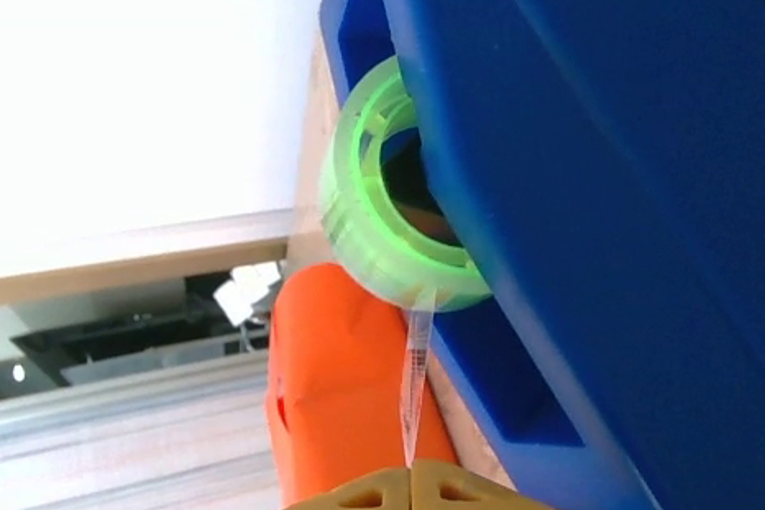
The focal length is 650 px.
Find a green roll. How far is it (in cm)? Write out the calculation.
Pixel: (384, 192)
Edge pixels: (344, 106), (429, 313)
Size in the image = sqrt((429 - 344)^2 + (313 - 106)^2) = 224 px
Physical size: about 3.6 cm
Distance = focal length * physical size / size in the image = 650 * 3.6 / 224 = 10.4 cm
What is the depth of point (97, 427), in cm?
90.0
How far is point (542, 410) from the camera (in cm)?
12.1
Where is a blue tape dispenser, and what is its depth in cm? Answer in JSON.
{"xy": [629, 200], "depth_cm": 9.1}
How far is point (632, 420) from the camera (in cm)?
8.6
